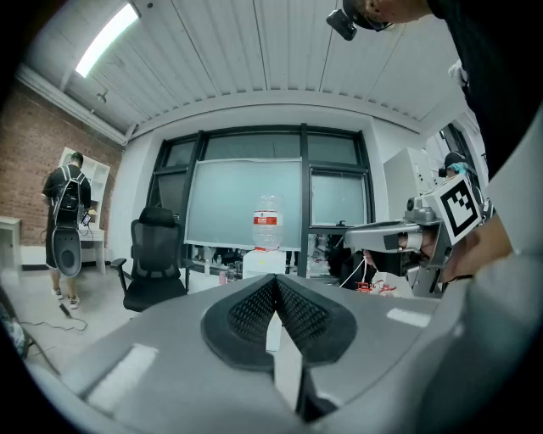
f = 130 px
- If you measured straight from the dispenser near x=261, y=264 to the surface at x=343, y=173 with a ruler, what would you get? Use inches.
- Best guess: 59.5 inches.
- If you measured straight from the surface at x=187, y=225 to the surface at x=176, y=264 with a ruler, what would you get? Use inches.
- Best guess: 28.6 inches.
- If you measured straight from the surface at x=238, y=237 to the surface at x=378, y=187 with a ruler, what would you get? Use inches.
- Best guess: 72.8 inches.
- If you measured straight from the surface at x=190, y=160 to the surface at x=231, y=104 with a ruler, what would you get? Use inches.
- Best guess: 39.0 inches.
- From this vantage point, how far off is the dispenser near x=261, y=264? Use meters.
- Roughly 0.825 meters from the viewpoint.
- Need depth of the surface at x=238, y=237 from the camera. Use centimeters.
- Somewhere near 156.3 centimeters.
